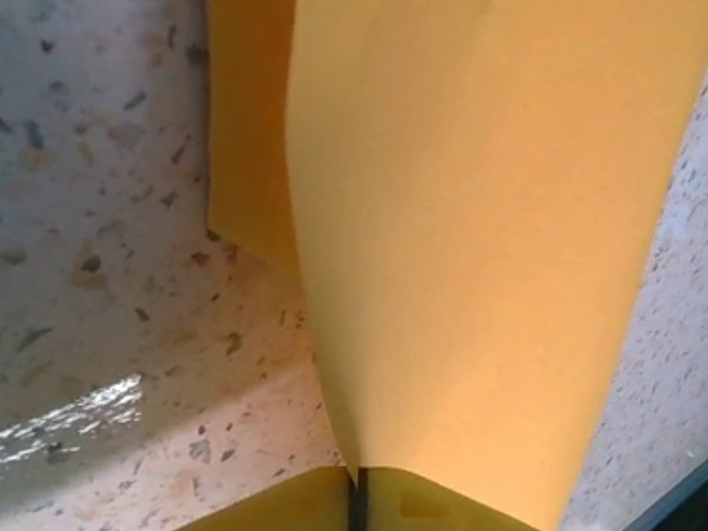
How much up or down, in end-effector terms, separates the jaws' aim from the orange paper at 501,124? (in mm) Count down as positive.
-40
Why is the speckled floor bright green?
The floor isn't green; it is a pale, whitish colour with darker specks.
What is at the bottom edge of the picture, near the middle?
Those are the two yellowish finger tips of the gripper.
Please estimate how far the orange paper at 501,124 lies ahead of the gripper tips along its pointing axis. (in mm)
33
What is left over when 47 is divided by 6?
Five
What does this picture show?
A yellow-orange sheet that looks like paper stands between the tips of a gripper, above a pale speckled floor.
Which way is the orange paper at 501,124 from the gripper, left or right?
right
